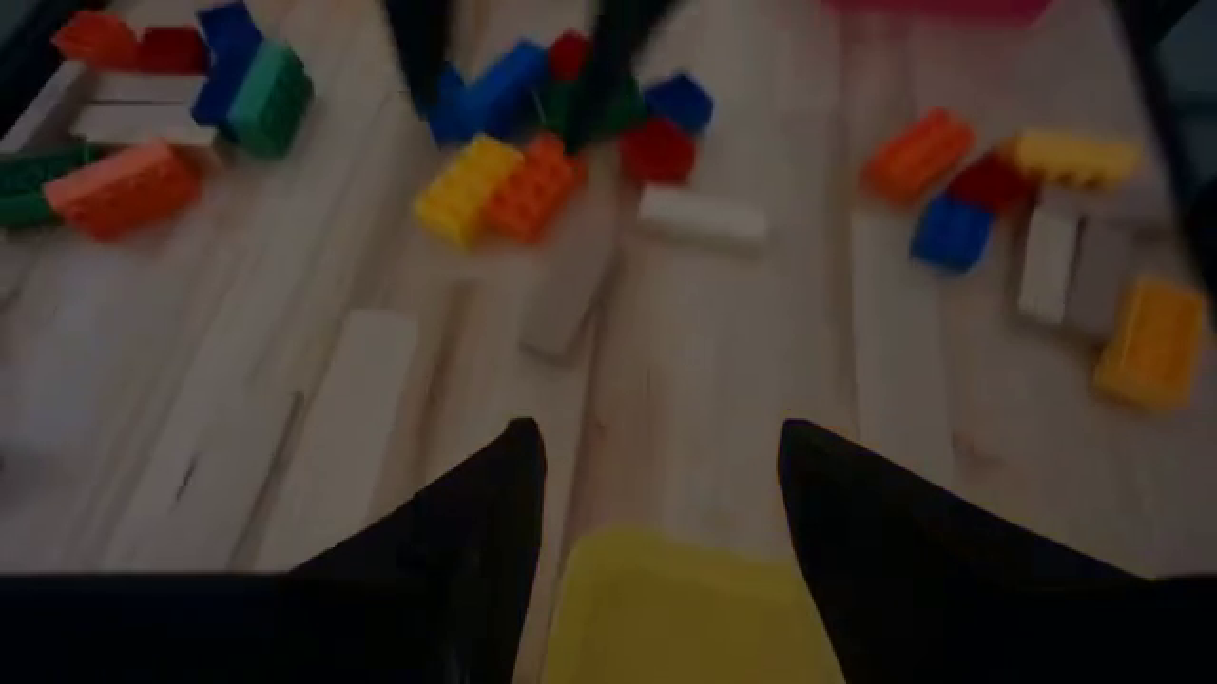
If the orange block at <915, 160> were picked up and set down at the small orange plastic brick at <542, 181>, it would have traveled across the image to the left.
The red block at <656, 145>, compared to the orange block at <915, 160>, appears on the left side in the image.
